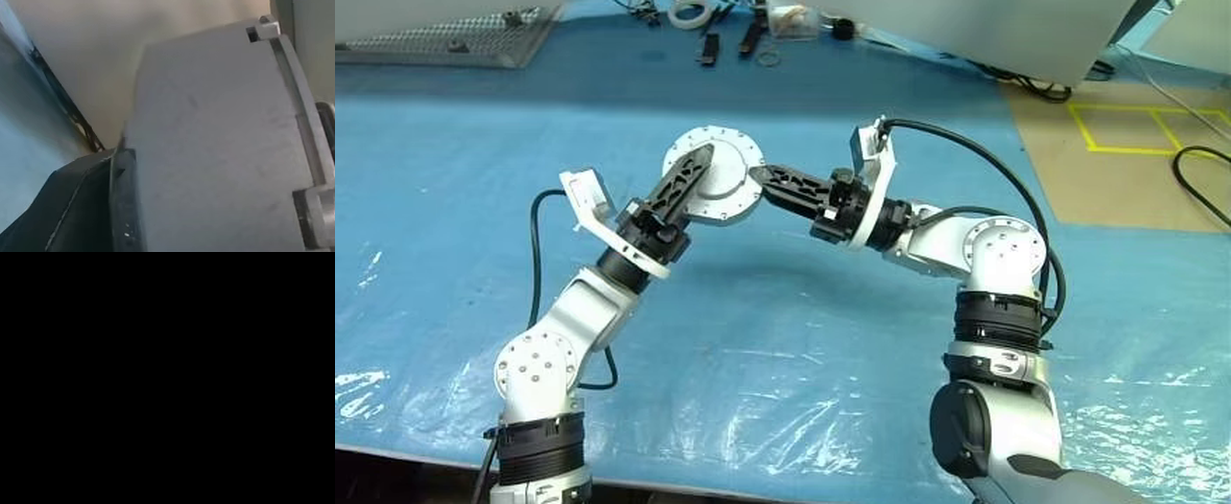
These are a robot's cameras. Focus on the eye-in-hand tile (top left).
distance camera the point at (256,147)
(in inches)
approx. 2.8 in

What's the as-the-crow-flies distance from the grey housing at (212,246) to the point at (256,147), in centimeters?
approx. 1.9 cm

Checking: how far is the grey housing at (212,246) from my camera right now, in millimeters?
approx. 66 mm

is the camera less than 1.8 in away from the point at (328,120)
no

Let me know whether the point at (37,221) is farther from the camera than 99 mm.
no

